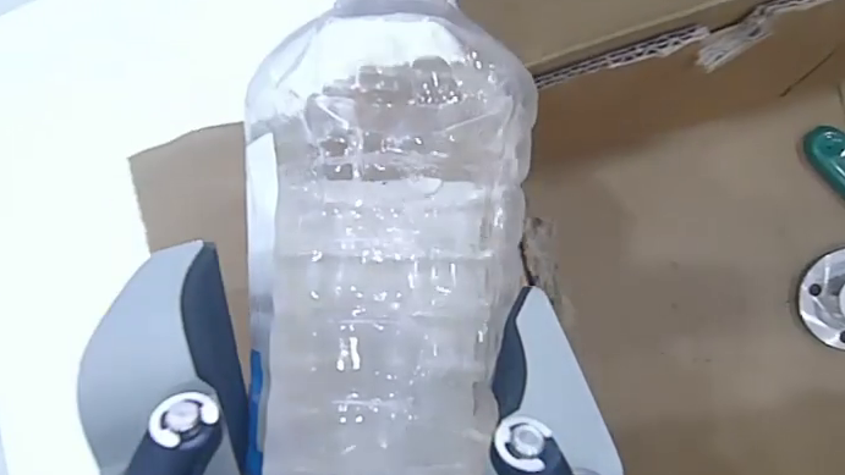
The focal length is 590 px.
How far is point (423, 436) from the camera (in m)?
0.12
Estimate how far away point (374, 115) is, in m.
0.12
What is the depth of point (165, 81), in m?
0.42
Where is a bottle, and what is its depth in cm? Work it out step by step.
Location: (388, 122)
Edges: (250, 266), (520, 268)
Apparent size = √((520 − 250)² + (268 − 266)²) = 270 px
True size ≈ 5.5 cm
Depth = focal length × true size / apparent size = 590 × 5.5 / 270 = 12.0 cm
